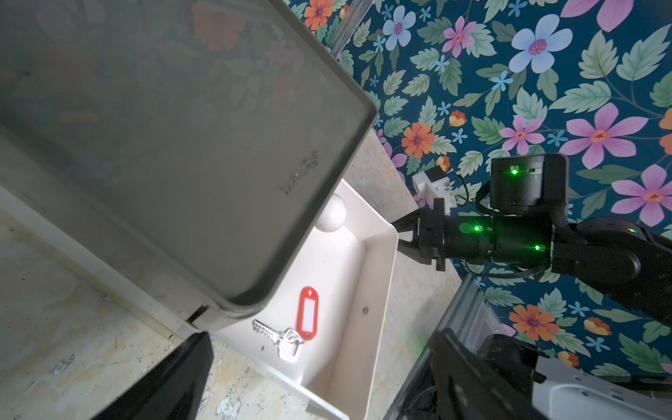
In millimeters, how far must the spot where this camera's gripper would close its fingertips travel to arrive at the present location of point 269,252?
42

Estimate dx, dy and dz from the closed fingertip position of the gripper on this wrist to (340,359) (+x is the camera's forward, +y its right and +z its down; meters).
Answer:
(0.152, 0.016, 0.096)

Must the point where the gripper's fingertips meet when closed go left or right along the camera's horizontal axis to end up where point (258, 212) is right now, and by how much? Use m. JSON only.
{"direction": "left", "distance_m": 0.031}

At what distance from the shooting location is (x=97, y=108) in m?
0.088

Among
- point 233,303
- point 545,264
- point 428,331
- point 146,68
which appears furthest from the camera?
point 428,331

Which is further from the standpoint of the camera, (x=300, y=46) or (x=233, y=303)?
(x=300, y=46)

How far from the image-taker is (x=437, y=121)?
23.91 inches

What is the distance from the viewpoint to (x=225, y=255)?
0.297ft

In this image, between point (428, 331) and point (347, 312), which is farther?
point (428, 331)

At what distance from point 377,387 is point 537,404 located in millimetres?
184

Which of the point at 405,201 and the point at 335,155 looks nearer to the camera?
the point at 335,155

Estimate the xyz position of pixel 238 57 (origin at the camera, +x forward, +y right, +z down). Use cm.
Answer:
(14.2, -5.3, -8.7)

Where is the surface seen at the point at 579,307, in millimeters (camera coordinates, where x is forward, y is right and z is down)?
(512, 559, 196)

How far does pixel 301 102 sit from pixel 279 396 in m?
0.293

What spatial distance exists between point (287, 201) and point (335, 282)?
184mm

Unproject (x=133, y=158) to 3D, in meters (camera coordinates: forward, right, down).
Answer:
(0.087, -0.072, -0.019)

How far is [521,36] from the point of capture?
1.530ft

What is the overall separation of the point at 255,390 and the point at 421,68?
709 millimetres

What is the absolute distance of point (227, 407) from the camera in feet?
0.785

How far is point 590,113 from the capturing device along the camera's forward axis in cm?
43.3

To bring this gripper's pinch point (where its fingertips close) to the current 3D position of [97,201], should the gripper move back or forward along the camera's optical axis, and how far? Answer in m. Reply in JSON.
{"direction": "back", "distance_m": 0.021}

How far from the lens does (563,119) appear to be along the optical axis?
1.502ft

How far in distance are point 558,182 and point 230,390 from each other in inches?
15.56

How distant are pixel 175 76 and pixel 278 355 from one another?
0.214m

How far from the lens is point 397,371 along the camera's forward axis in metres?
0.375

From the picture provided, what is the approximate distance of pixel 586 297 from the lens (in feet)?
1.637

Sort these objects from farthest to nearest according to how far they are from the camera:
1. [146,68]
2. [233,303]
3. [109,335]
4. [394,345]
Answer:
[394,345]
[109,335]
[146,68]
[233,303]
